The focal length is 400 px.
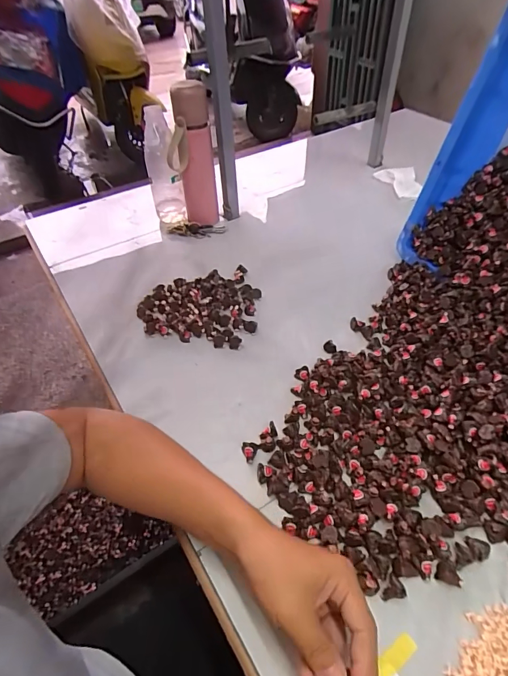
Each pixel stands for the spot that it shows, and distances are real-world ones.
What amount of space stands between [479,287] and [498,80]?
0.29m

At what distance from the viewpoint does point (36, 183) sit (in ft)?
7.94

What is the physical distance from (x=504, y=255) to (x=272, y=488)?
0.46 meters

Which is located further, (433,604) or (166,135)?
(166,135)

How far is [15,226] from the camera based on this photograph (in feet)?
8.19

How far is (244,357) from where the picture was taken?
60.8 cm

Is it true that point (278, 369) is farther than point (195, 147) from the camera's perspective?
No

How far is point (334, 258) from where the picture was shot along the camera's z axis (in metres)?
0.87

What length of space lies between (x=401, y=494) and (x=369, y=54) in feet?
8.27

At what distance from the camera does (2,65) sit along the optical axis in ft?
6.53

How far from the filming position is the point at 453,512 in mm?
428

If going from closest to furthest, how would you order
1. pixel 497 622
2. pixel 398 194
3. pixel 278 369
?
pixel 497 622
pixel 278 369
pixel 398 194

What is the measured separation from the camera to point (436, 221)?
66.5cm

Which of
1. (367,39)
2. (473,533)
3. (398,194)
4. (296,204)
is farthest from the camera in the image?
(367,39)

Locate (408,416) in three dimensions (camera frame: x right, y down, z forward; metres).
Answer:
(0.192, 0.098, 0.499)

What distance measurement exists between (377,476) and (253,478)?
142mm

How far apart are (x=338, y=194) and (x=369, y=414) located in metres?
0.66

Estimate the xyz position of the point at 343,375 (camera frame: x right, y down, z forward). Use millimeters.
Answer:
(123, 51, 553)

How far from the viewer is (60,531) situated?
106.2 centimetres

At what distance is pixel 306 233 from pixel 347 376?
0.48 meters

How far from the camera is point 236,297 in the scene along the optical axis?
670 mm

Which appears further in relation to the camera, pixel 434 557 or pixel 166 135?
pixel 166 135

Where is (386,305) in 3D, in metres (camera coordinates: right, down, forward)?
(0.213, -0.053, 0.648)
